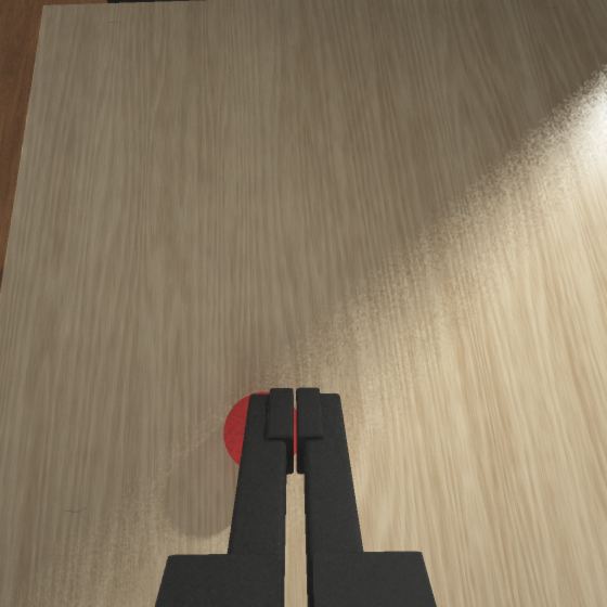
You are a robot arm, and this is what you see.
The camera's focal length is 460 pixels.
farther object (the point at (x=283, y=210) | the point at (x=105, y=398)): The point at (x=283, y=210).
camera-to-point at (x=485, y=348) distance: 10.9 in.
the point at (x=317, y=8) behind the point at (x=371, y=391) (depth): 3.8 in.
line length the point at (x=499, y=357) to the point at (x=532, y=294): 1.9 in.
